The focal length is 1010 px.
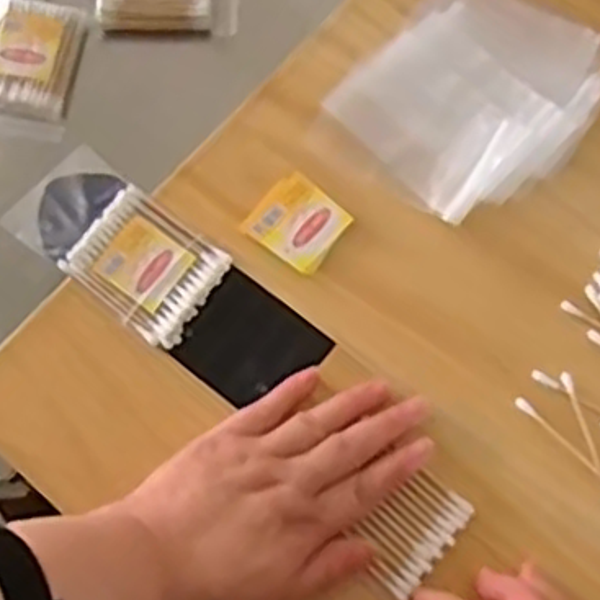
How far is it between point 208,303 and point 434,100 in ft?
0.576

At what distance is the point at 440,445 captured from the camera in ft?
1.741

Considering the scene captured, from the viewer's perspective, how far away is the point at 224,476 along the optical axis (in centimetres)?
48.8

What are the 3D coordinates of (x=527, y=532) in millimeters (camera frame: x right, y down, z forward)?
(114, 117, 523)

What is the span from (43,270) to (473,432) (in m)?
0.272

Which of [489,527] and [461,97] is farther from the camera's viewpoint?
[461,97]

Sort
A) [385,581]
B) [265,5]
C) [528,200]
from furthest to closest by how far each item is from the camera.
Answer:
[265,5]
[528,200]
[385,581]

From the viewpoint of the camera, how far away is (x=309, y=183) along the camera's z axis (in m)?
0.560

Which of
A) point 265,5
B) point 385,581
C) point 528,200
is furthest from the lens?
point 265,5

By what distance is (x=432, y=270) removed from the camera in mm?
557

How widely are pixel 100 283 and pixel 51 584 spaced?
0.179 m

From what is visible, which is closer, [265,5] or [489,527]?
[489,527]

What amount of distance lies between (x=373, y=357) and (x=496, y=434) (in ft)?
0.243

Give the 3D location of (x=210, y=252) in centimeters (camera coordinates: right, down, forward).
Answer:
(-4.9, -2.6, 54.8)

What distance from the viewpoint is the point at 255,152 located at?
22.71 inches

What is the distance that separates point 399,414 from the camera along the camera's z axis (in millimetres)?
521

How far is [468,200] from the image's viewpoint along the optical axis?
22.04 inches

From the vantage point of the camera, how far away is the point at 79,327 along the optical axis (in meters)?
0.531

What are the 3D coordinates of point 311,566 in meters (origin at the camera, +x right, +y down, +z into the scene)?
(0.005, 0.128, 0.490)

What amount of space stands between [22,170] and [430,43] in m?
0.257

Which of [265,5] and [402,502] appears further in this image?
[265,5]

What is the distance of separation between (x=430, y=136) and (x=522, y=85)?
6.0 centimetres

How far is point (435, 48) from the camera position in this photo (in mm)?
588
